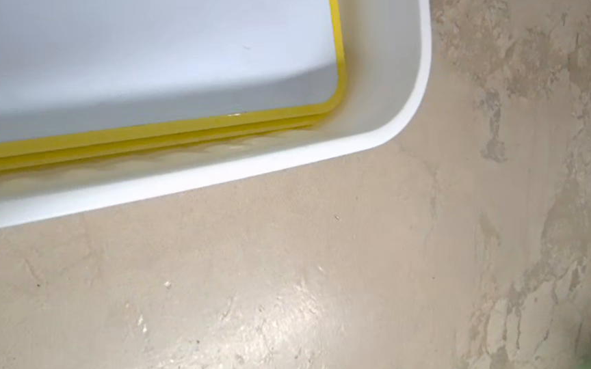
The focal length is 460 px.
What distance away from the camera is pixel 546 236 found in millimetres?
422

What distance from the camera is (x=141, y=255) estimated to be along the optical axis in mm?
234

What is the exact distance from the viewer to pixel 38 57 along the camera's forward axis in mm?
205

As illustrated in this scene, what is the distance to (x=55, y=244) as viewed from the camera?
214mm

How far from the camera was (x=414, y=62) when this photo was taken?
242mm

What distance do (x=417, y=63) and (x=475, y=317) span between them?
8.72 inches

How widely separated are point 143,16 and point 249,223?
0.117m

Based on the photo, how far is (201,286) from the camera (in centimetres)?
25.2

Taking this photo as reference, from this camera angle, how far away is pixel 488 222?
376 millimetres

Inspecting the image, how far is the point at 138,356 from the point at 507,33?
1.172ft

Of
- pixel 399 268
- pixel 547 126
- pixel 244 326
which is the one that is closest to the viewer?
pixel 244 326

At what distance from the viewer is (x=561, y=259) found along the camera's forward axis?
0.435 metres

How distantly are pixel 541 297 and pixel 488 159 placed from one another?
0.140m

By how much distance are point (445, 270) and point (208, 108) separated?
21.7cm

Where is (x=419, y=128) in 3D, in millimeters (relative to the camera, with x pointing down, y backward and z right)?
(-39, -333, 89)

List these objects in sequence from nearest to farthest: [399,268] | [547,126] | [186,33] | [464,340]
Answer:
[186,33]
[399,268]
[464,340]
[547,126]

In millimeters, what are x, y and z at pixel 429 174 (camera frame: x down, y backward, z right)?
(-7, -340, 98)

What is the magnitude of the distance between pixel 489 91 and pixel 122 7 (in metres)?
0.284

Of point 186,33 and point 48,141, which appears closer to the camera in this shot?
point 48,141

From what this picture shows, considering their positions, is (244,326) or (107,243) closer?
(107,243)

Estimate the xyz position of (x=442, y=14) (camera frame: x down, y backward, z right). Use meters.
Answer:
(-0.118, -0.341, 0.108)

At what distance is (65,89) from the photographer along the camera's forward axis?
21.1 centimetres

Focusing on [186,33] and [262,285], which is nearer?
[186,33]
